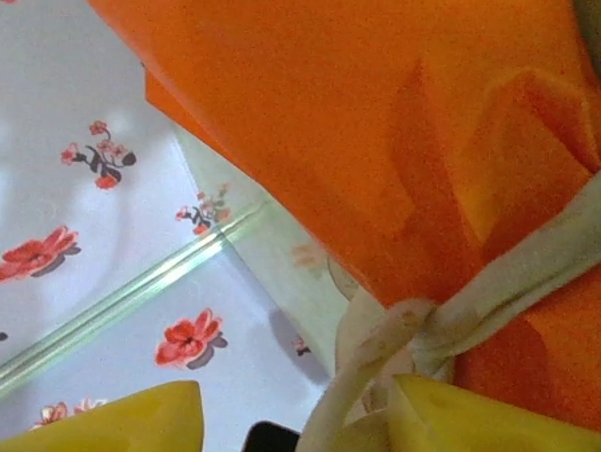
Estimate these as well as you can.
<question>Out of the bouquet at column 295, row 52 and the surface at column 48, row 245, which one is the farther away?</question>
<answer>surface at column 48, row 245</answer>
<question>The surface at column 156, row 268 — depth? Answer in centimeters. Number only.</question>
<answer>87.4</answer>
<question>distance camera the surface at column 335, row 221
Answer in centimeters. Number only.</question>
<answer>10.0</answer>
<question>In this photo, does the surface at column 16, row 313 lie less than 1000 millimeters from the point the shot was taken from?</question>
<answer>Yes.</answer>
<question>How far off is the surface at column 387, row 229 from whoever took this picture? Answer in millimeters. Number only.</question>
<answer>96</answer>
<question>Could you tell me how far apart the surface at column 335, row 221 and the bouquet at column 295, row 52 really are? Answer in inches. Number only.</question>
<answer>1.3</answer>
